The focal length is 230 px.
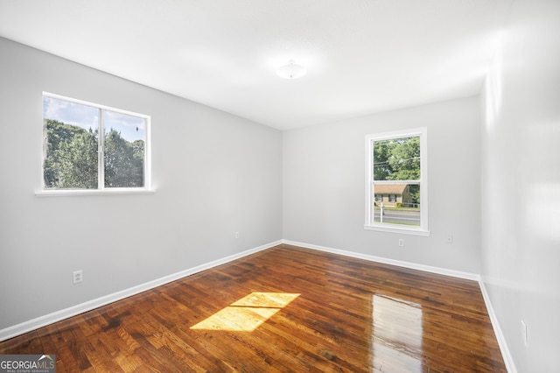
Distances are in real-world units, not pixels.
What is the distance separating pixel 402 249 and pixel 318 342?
8.41ft

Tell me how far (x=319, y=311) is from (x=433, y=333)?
1.04m

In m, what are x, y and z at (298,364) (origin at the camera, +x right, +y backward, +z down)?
(0.14, -1.75, 1.33)

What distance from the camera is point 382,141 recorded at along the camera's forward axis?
418 cm

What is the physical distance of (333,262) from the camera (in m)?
4.08

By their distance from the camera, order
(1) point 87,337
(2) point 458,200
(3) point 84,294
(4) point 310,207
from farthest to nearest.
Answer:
(4) point 310,207
(2) point 458,200
(3) point 84,294
(1) point 87,337

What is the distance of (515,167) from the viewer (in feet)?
5.21

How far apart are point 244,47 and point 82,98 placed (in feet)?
6.01

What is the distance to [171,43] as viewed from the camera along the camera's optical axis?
2139mm

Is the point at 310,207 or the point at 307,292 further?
the point at 310,207

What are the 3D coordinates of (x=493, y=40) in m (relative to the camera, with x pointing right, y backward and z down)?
(1.90, -2.08, -1.29)

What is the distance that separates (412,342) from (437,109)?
3.25 meters

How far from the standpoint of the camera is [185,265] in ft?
11.4

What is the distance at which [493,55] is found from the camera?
2264 millimetres

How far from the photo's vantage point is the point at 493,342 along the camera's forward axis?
6.54 feet

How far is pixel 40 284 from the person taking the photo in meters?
2.22

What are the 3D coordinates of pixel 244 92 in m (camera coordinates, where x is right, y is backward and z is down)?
(-0.49, -3.26, -1.31)

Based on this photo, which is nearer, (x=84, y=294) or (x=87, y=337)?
(x=87, y=337)

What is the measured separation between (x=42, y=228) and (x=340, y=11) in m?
3.26

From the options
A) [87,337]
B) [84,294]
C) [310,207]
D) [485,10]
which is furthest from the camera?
[310,207]

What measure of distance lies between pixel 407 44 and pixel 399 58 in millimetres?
233

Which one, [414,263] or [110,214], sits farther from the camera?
[414,263]

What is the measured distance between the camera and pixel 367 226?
4.21m
